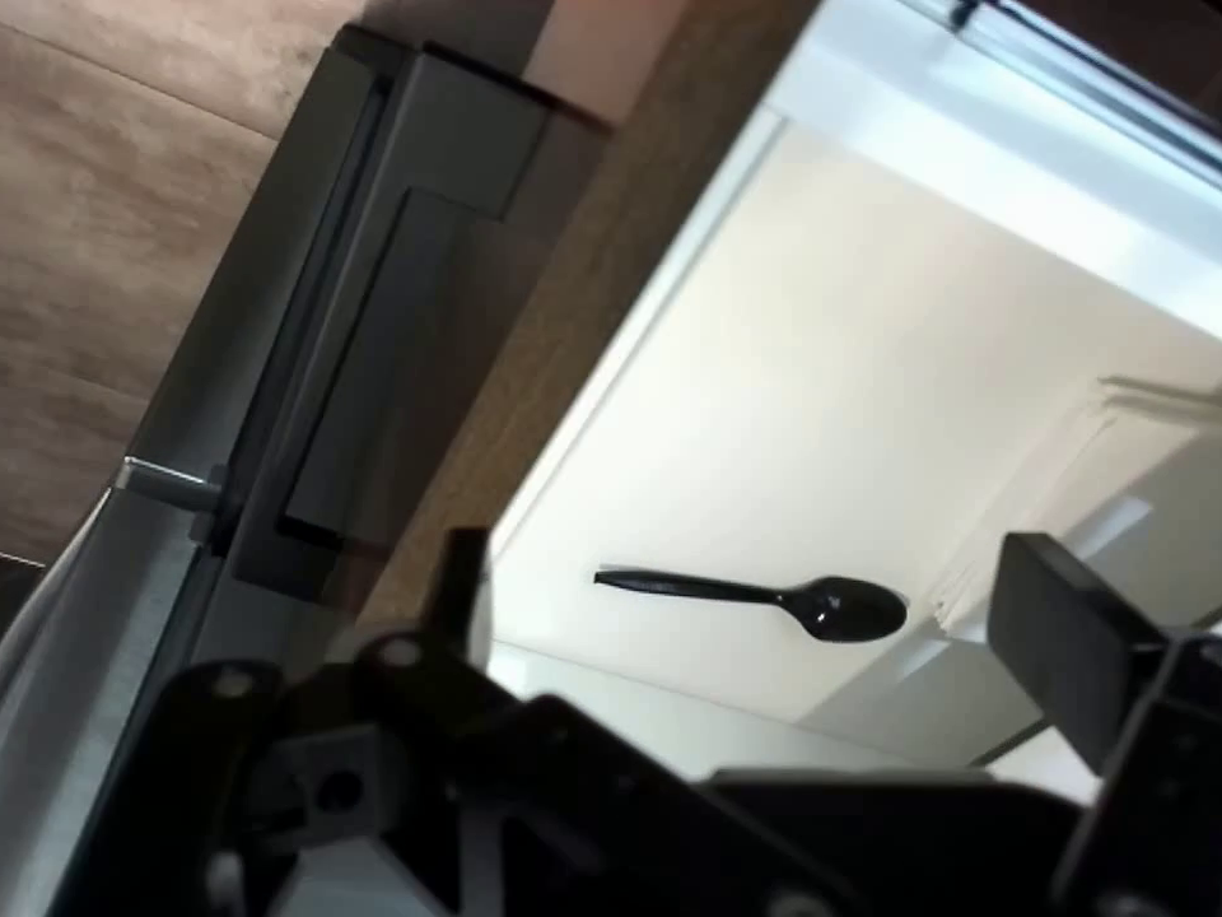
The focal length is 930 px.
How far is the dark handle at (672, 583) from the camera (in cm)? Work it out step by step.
Real size ≈ 8.0 cm
Edges: (594, 575), (778, 596)
Size in pixels = √((778 - 594)² + (596 - 575)²) = 185 px
Distance from the camera = focal length · real size / size in pixels = 930 · 8.0 / 185 = 40.2 cm
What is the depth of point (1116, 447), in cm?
31.3
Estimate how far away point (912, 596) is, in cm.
40.9
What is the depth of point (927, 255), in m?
0.286
